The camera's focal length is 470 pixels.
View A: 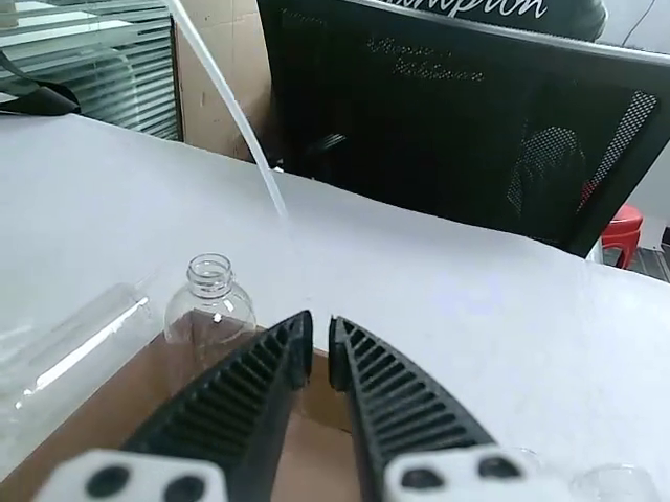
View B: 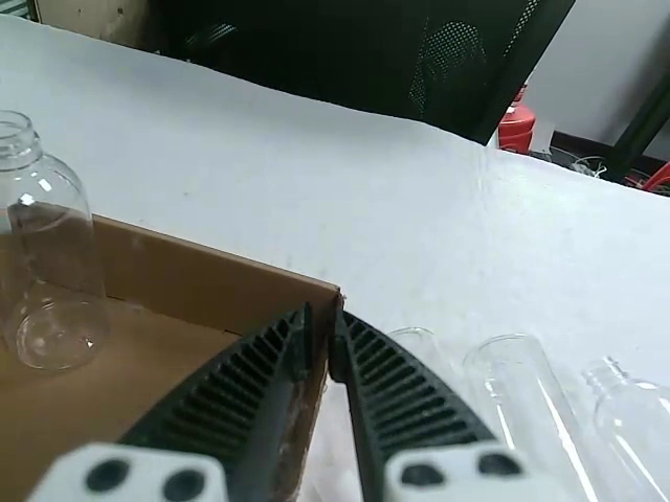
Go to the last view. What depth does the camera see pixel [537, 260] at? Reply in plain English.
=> That's 34.1 cm.
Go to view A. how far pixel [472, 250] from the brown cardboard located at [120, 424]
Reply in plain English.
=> approx 33.3 cm
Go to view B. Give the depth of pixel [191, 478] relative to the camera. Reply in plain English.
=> 7.0 cm.
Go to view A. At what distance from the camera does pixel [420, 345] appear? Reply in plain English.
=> It's roughly 34.3 cm from the lens.
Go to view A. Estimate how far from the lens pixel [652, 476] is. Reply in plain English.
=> 28.0 cm, roughly.
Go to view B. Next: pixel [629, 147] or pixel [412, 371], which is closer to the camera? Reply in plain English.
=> The nearer one is pixel [412, 371].
